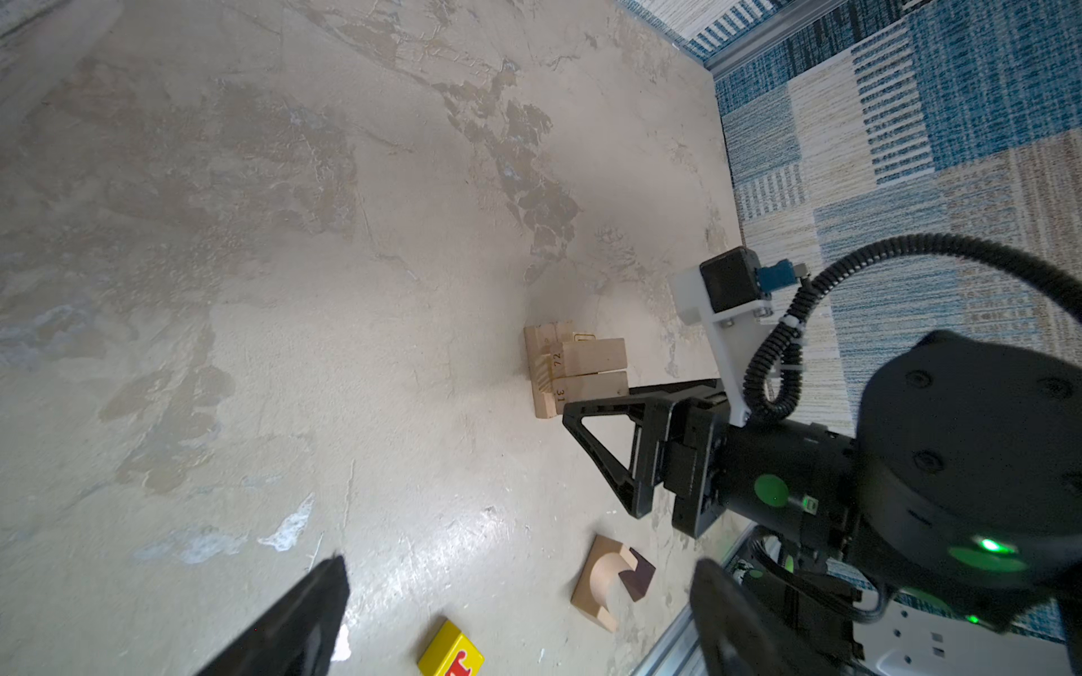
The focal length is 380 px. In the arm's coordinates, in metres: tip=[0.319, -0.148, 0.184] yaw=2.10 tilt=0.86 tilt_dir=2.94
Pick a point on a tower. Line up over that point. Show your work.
Tower: pixel (576, 369)
Going straight down, the gripper lands at: (338, 449)
Error right in the picture: about 0.151 m
Error up in the picture: about 0.045 m
Picture right, in the arm's axes = (cos(yaw), sin(yaw)) = (cos(2.10), sin(2.10)) = (-0.505, 0.863)
Picture up, in the arm's axes = (-sin(yaw), cos(yaw)) = (-0.863, -0.505)
Move = error right * picture right + error up * picture up = 0.151 * (-0.505, 0.863) + 0.045 * (-0.863, -0.505) = (-0.115, 0.108) m
Goal = tip + move = (0.319, -0.148) + (-0.115, 0.108) = (0.204, -0.040) m
Distance to move = sqrt((-0.115)^2 + 0.108^2) = 0.158 m
Already lined up (within 0.02 m)? 0.158 >= 0.02, so no
